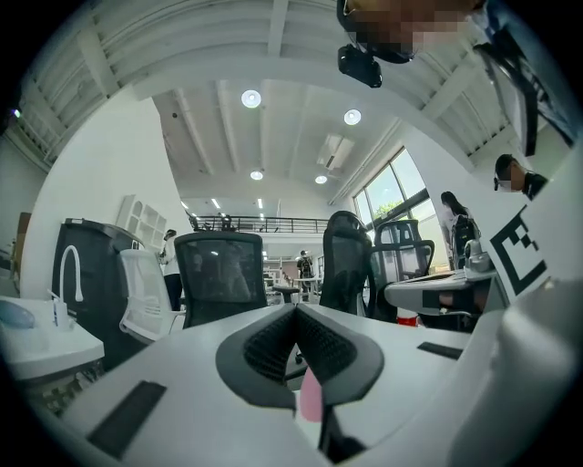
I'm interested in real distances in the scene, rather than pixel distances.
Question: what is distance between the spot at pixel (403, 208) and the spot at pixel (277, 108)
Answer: ~470.5 centimetres

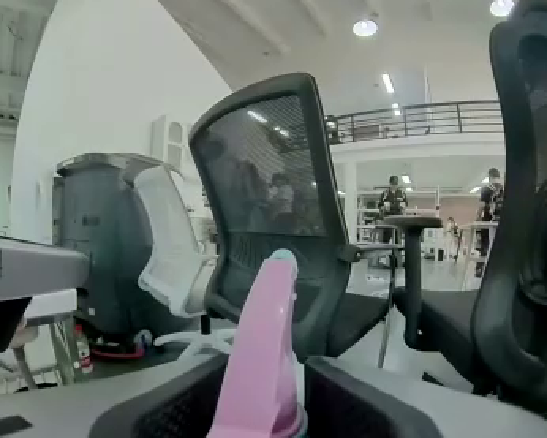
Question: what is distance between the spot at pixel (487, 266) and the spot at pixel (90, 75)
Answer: ~249.7 centimetres

